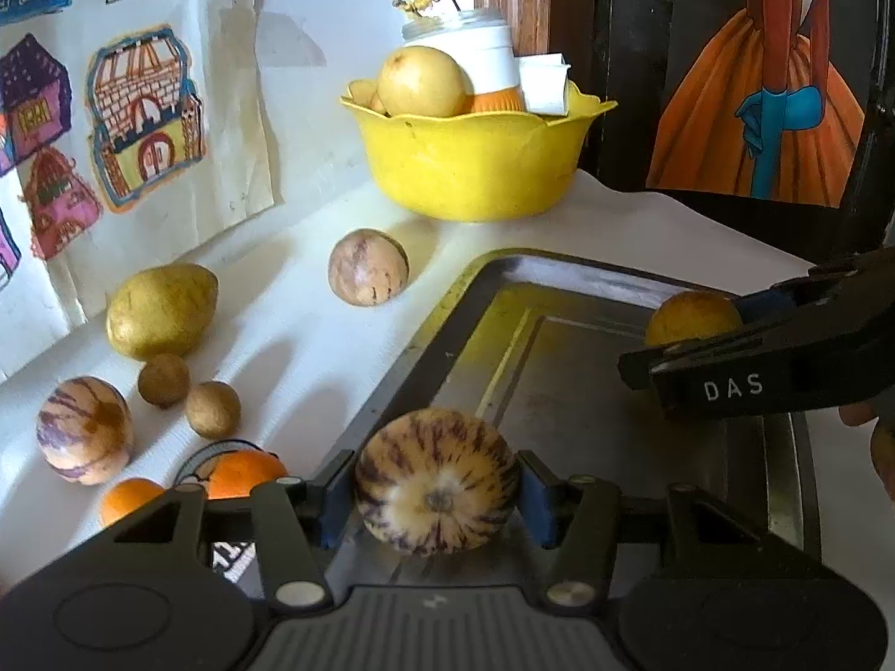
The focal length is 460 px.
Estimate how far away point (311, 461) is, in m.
0.192
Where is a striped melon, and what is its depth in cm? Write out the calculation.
Location: (438, 480)
Endpoints: (353, 482), (519, 482)
Span in the image = 519 − 353 = 166 px
Physical span ≈ 4.6 cm
Distance from the camera = focal length × physical span / span in the image = 460 × 4.6 / 166 = 12.7 cm
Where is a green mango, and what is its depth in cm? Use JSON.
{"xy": [161, 309], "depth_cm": 21.2}
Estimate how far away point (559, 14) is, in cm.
36.9
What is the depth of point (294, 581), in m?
0.063
